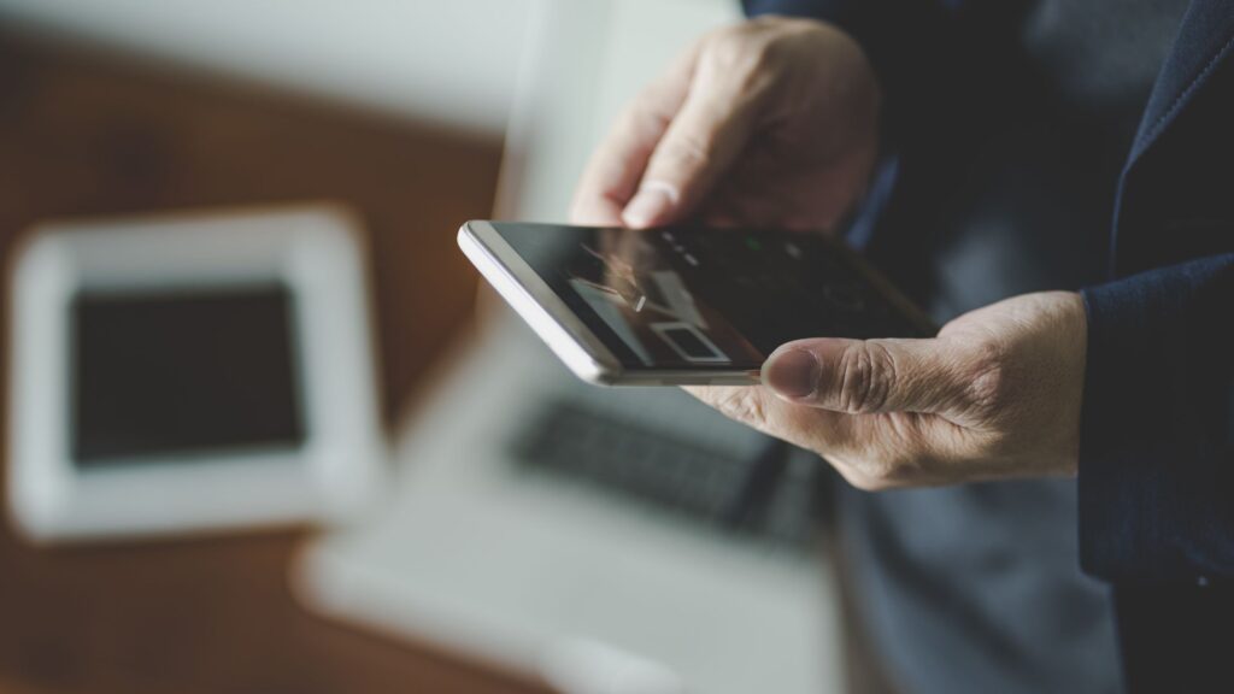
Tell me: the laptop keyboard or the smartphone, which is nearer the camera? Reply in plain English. In the comparison between the laptop keyboard and the smartphone, the closer to the camera is the smartphone.
